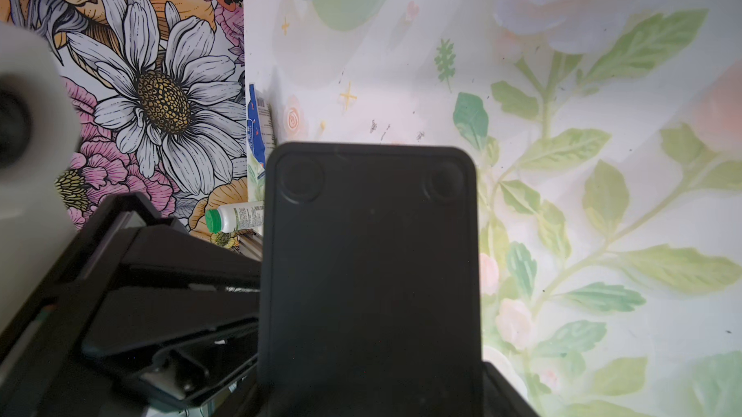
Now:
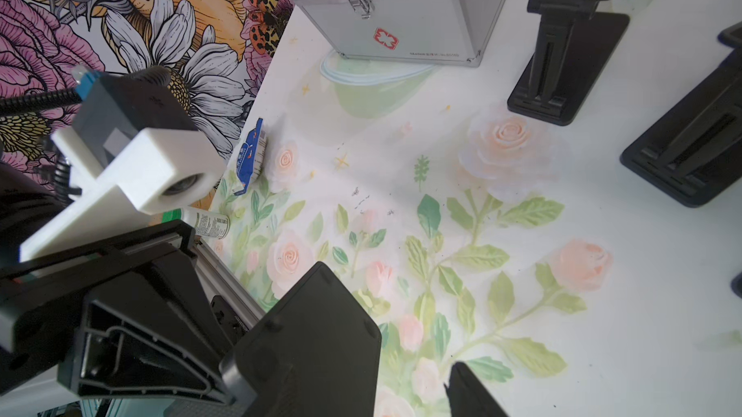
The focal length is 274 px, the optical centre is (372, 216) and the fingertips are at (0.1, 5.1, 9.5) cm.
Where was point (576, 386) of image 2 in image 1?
out of view
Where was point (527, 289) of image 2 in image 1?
[651, 175]
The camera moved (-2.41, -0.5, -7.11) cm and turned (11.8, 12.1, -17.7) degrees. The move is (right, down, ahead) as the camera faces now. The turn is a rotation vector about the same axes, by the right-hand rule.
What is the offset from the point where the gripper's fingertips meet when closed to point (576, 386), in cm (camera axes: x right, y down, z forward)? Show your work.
Match in image 1: out of view, so can't triangulate
Depth ~ 25.0 cm
Right of the camera ~ 18.7 cm
Down from the camera ~ 14.5 cm
From the fingertips = (right, down, depth) - fingertips = (18.7, 14.5, 25.0) - (0.1, 5.1, 9.5) = (18.6, 9.4, 15.5) cm
Would the fingertips close on that exact spot? no
